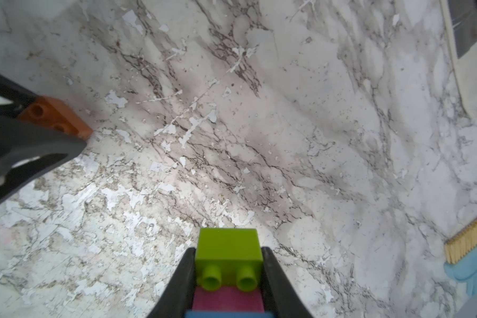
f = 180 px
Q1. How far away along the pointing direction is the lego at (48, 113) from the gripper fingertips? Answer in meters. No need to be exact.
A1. Roughly 0.05 m

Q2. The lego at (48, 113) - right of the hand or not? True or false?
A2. False

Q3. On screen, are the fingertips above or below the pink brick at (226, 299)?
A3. Above

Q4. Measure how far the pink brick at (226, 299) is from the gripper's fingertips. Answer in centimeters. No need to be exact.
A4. Roughly 2 cm

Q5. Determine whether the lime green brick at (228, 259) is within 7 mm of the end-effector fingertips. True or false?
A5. False

